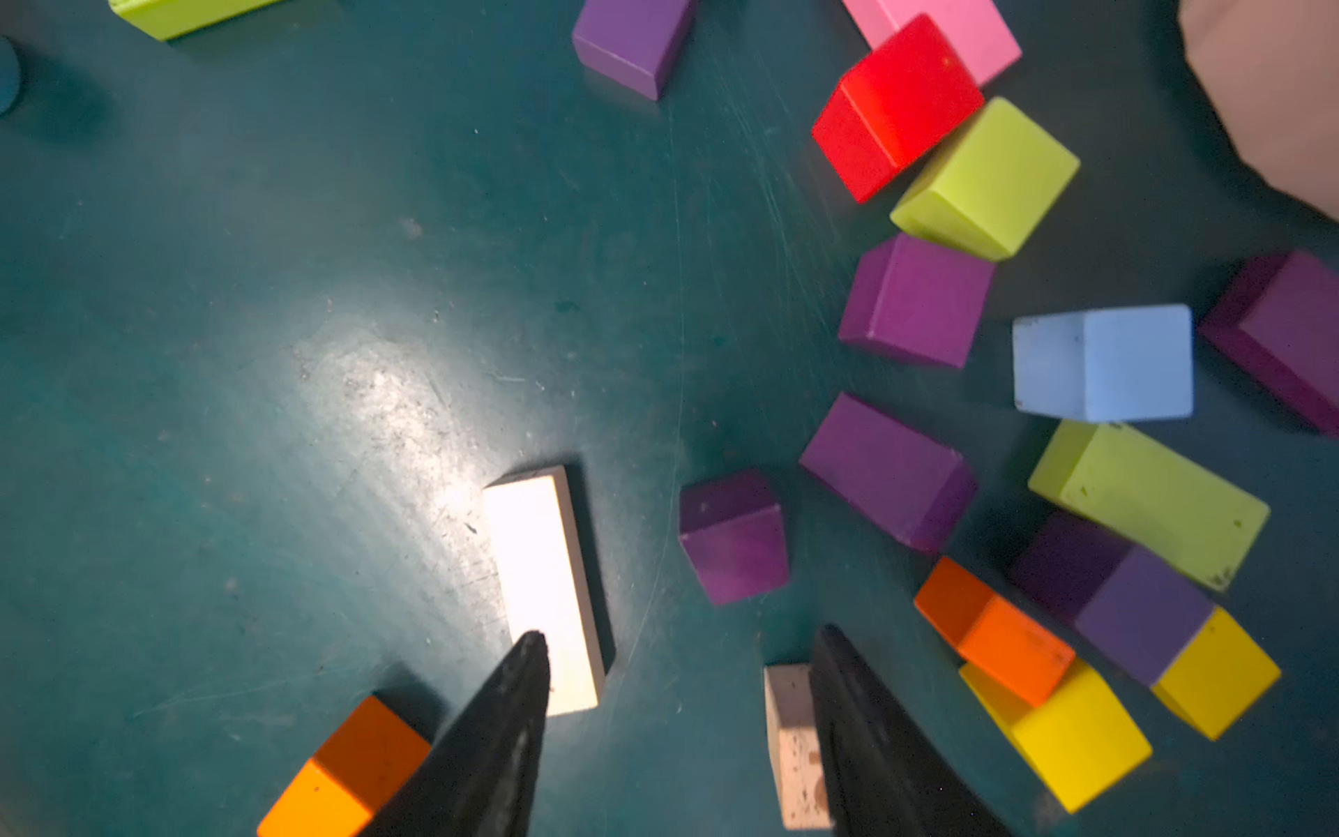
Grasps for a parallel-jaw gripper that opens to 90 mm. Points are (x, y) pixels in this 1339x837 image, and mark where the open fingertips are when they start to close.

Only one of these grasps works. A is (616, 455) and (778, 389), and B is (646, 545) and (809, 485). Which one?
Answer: B

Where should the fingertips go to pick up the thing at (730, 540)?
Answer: [[658, 553], [805, 504]]

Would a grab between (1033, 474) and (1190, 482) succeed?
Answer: No

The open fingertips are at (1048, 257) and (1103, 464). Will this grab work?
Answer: Yes

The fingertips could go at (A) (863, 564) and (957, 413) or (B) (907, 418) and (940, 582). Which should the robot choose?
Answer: A

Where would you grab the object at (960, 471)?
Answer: [[842, 542], [930, 403]]

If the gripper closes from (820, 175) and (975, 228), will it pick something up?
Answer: No

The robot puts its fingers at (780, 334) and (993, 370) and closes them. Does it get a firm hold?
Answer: Yes

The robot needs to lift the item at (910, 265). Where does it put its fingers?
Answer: [[840, 240], [938, 389]]

